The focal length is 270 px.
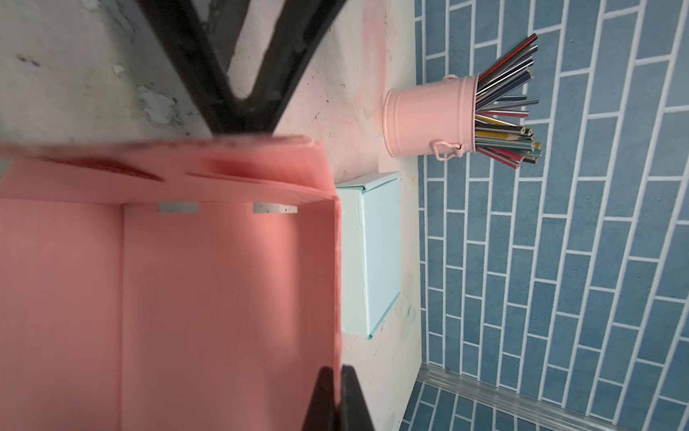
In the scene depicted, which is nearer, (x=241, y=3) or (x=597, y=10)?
(x=241, y=3)

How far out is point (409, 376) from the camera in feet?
2.028

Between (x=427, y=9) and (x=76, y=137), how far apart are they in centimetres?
58.6

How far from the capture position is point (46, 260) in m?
0.098

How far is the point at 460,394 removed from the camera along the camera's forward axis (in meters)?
0.700

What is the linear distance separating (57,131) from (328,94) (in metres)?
0.209

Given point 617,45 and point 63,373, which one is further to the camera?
point 617,45

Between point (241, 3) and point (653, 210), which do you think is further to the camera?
point (653, 210)

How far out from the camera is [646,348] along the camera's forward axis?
1.686ft

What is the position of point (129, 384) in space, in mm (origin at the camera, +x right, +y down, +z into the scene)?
(-100, 73, 121)

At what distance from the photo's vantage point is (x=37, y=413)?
3.71 inches

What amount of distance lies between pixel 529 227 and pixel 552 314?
0.601ft

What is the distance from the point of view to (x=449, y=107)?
352mm

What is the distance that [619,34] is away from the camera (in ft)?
1.379

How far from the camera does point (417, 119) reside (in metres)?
0.374

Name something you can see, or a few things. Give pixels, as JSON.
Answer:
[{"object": "box", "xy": [190, 306]}]

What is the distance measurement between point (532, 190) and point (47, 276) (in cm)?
62.9

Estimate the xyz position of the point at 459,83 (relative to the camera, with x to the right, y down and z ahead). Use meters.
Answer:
(0.144, -0.155, 0.357)
